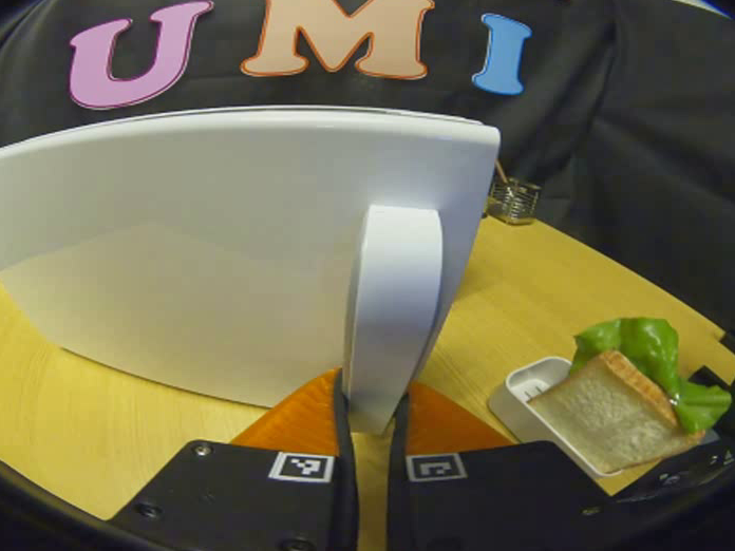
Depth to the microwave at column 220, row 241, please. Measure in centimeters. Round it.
Looks like 12 cm.
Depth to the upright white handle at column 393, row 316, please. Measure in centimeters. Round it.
Looks like 9 cm.
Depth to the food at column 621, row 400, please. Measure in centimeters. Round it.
Looks like 13 cm.
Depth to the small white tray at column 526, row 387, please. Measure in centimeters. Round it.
Looks like 23 cm.
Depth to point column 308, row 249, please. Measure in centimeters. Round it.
Looks like 12 cm.
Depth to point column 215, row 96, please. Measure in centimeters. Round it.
Looks like 47 cm.
